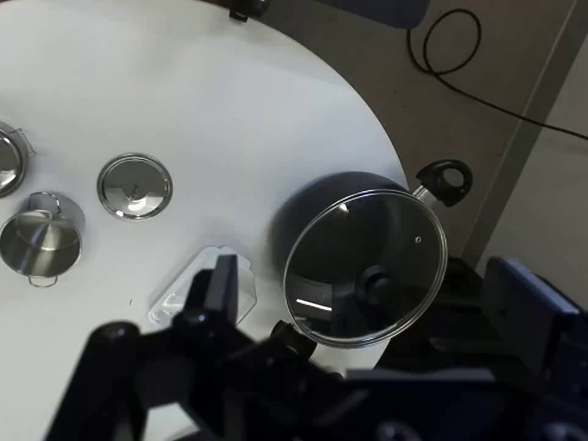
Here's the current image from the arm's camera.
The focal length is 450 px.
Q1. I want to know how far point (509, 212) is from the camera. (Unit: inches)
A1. About 72.5 inches.

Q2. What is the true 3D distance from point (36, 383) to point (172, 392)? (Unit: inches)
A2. It comes to 27.6 inches.

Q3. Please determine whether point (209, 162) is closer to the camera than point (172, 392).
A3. No

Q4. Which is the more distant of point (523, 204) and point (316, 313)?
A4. Point (523, 204) is the more distant one.

